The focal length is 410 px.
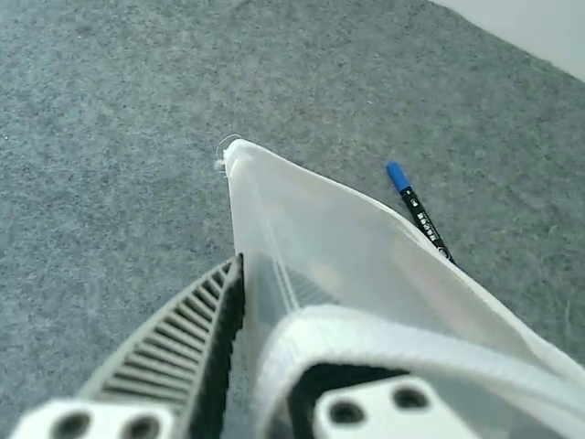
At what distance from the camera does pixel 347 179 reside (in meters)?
0.348

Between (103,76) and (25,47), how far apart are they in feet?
0.254

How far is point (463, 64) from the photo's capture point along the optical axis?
41.0cm

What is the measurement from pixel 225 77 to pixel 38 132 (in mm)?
161

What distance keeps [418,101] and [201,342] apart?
1.143 ft

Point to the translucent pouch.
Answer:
(348, 247)

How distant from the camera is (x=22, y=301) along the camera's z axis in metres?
0.288

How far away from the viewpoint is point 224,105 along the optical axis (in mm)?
363

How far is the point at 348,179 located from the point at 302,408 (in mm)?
278

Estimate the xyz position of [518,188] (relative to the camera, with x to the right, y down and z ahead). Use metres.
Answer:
(0.199, -0.028, 0.363)

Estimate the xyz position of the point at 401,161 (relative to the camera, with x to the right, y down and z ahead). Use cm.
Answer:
(9.6, -5.1, 36.1)

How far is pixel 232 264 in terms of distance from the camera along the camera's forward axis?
5.63 inches

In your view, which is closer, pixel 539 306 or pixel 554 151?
pixel 539 306

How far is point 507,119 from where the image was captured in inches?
15.37

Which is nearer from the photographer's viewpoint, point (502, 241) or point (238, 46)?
point (502, 241)

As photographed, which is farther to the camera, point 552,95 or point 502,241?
point 552,95

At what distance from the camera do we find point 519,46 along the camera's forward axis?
16.85 inches

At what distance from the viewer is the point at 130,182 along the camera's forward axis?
32.9 cm
